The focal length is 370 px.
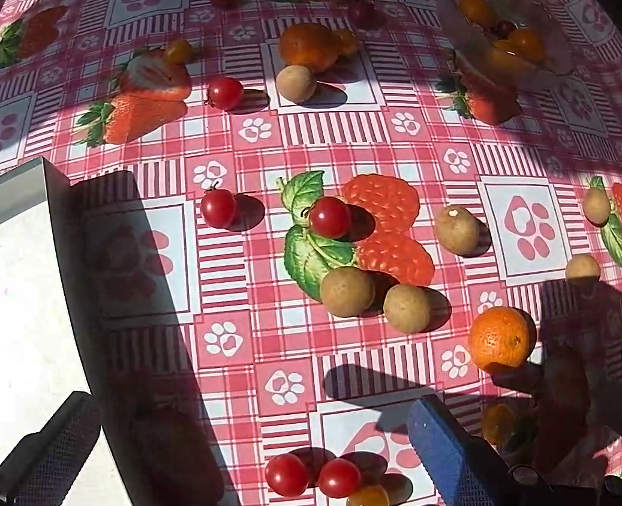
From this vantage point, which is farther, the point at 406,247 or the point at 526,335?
the point at 406,247

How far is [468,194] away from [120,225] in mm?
211

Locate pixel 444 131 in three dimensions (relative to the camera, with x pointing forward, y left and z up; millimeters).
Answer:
(231, -92, 82)

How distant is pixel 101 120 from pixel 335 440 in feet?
0.800

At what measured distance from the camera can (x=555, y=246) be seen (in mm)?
221

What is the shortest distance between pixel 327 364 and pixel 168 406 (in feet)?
0.284

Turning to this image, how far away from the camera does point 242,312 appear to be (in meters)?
0.187

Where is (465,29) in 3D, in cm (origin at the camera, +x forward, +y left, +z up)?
(21.8, -11.8, 16.3)

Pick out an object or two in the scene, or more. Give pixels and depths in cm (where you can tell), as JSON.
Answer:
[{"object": "white tray", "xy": [9, 395], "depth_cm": 15.3}, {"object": "glass bowl", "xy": [504, 30]}]

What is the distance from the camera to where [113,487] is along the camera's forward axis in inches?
5.94

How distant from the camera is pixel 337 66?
236mm

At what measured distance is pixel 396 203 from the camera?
213 mm

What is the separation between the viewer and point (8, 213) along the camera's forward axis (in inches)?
7.04

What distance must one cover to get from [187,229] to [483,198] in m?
0.183

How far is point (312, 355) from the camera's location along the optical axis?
0.186 meters

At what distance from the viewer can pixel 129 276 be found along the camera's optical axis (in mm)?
185

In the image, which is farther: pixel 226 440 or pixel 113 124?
pixel 113 124

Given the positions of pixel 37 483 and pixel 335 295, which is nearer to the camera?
pixel 37 483
